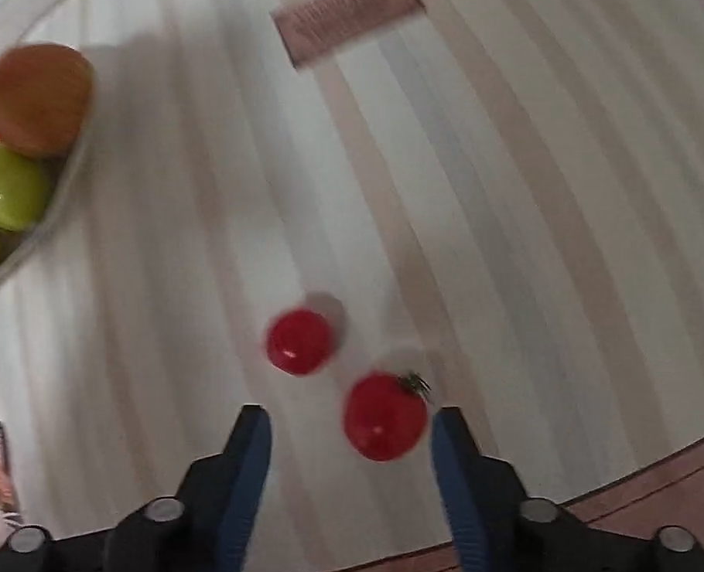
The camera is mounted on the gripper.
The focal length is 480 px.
Guess how far the surface at <98, 559> is from the lens. Round it.
=> 7 centimeters.
i need the depth for the surface at <340, 503>
Round it.
=> 18 centimeters.
Straight-line distance, the surface at <98, 559> to the surface at <340, 503>? Round it.
=> 13 centimeters.
Would the surface at <670, 427> be more than 6 centimeters from the camera in this shot?
=> Yes.
What is the distance between the camera and the surface at <428, 116>? Round it.
=> 19 centimeters.
Could you figure out which of the surface at <140, 306> and the surface at <297, 515> is farther away?
=> The surface at <140, 306>.
The surface at <297, 515> to the surface at <428, 116>, how far? Round it.
=> 18 centimeters.
How far off is the surface at <593, 416> from whoever took this picture? Round it.
=> 16 centimeters.
